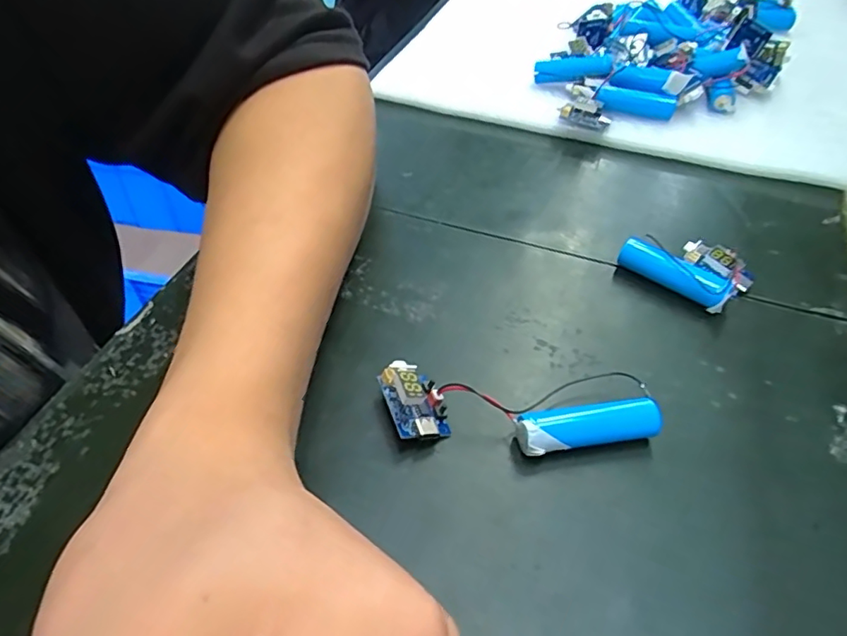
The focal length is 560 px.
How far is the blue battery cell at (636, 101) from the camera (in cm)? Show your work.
Edge pixels: (594, 96), (675, 110)
Real size: about 5.2 cm
Size in the image = sqrt((675 - 594)^2 + (110 - 96)^2) = 82 px
Distance from the camera = focal length * real size / size in the image = 560 * 5.2 / 82 = 35.5 cm
